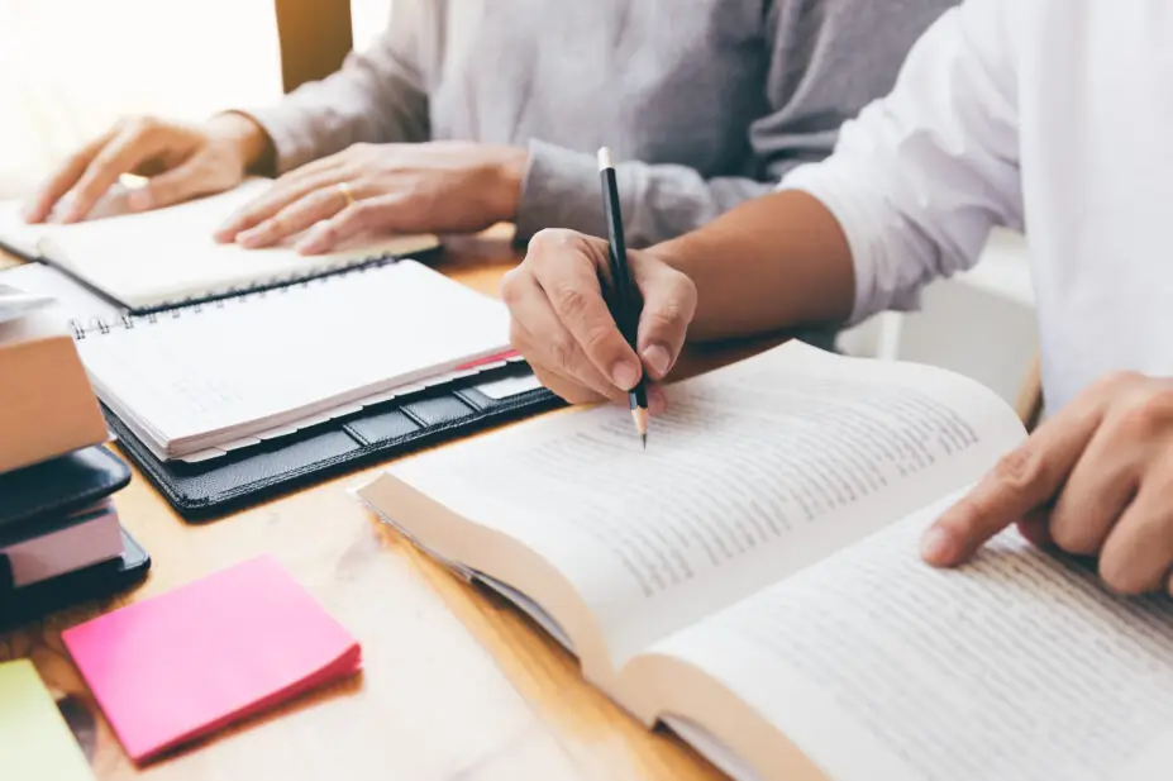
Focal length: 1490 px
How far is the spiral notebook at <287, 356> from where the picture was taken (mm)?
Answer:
Depth: 779 millimetres.
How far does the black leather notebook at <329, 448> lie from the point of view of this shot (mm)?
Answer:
Roughly 716 millimetres from the viewpoint.
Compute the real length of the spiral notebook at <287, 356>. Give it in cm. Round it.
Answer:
Looks like 22 centimetres.
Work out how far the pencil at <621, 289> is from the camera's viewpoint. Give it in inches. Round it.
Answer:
Close to 29 inches.
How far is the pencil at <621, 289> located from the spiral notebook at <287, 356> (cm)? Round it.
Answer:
Just about 18 centimetres.
